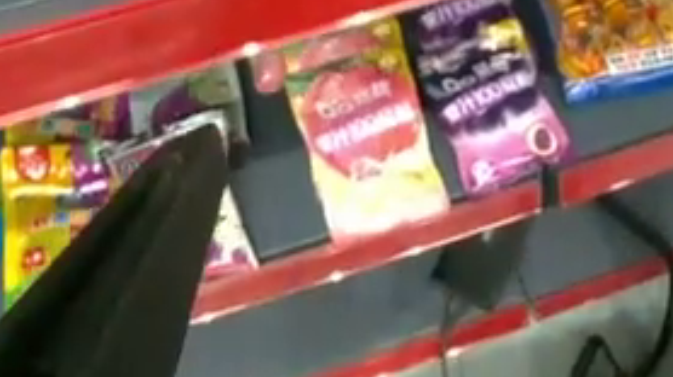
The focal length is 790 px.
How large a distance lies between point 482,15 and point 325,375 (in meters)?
0.562

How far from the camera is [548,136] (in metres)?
0.725

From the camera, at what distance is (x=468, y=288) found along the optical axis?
106.3 cm

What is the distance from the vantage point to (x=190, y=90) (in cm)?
79.0

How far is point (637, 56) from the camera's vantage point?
2.361 feet

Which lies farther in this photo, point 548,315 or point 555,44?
point 548,315

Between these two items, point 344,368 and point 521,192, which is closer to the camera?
point 521,192

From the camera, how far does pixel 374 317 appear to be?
109.7 cm

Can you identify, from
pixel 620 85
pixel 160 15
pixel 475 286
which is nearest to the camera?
pixel 160 15

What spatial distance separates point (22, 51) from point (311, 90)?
39.7 centimetres

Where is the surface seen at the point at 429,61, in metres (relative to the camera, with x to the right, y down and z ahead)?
(0.093, -0.122, 0.768)

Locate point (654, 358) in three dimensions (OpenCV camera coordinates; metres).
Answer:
(0.474, 0.257, 1.118)

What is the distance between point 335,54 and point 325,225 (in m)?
0.161

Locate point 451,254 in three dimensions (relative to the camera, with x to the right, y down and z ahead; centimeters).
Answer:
(16.0, 9.3, 107.7)

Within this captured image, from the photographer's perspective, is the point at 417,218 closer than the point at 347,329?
Yes

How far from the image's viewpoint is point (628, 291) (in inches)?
45.47

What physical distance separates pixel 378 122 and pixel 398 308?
1.412 ft

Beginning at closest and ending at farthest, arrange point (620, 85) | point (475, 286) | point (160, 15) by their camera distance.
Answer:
point (160, 15)
point (620, 85)
point (475, 286)

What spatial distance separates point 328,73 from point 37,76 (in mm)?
398

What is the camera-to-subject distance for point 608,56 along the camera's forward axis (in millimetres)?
722

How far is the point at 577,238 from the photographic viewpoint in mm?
1106

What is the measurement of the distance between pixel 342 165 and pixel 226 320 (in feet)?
1.491

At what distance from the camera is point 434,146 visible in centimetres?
74.3
